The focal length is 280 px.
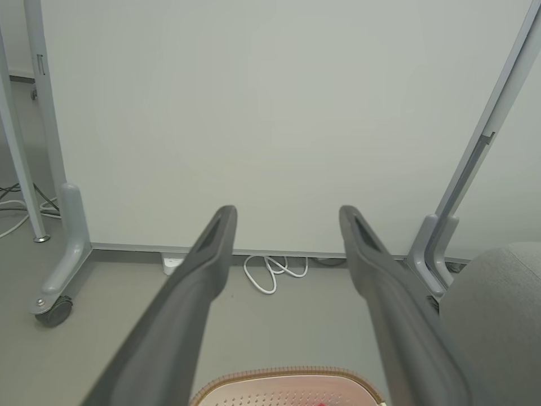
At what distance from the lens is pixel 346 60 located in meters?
0.557

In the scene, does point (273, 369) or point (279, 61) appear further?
point (279, 61)

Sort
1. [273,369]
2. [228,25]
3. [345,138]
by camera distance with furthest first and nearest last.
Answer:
1. [345,138]
2. [228,25]
3. [273,369]

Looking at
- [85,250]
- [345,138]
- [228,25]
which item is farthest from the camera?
[85,250]

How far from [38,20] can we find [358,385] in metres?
0.838

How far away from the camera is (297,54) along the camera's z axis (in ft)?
1.795

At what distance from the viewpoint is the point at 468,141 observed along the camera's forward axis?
2.192ft

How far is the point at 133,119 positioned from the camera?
59.4cm

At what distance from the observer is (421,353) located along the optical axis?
0.167 feet

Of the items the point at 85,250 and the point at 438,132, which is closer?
the point at 438,132

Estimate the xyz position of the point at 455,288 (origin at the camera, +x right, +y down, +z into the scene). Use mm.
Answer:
(417, 194, 584)

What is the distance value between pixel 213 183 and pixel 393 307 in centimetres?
64.5

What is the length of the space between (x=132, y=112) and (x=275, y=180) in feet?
1.116

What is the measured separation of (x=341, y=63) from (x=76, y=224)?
2.353 feet

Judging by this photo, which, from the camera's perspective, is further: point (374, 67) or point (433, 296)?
point (433, 296)

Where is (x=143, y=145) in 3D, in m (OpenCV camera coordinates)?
(-0.275, -0.127, 0.622)

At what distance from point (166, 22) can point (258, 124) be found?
25.4 cm

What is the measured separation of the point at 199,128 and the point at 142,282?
1.428 ft

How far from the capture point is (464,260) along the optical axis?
89.5 cm

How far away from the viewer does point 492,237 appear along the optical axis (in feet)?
2.790

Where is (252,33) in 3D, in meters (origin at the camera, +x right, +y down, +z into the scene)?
(-0.034, -0.330, 0.525)

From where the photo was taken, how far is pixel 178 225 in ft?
2.401

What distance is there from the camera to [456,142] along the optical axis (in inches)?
26.27
